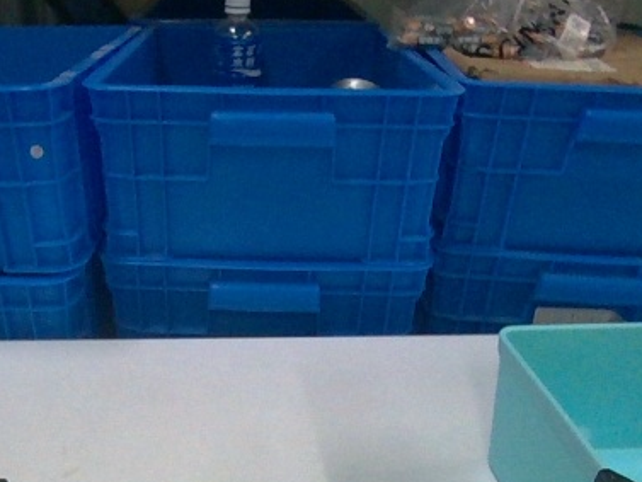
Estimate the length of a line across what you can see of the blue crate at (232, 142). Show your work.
Actual span ≈ 28.5 cm
Edges: (103, 142), (443, 142)
Span in pixels = 443 − 103 = 340 px
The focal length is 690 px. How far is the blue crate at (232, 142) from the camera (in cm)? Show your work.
Depth = focal length × actual span ÷ span in pixels = 690 × 28.5 ÷ 340 = 57.8 cm
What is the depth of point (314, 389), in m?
0.544
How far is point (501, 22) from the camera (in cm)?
75.3
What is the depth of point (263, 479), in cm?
45.7
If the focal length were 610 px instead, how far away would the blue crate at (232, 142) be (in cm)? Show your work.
Depth = focal length × actual span ÷ span in pixels = 610 × 28.5 ÷ 340 = 51.1 cm
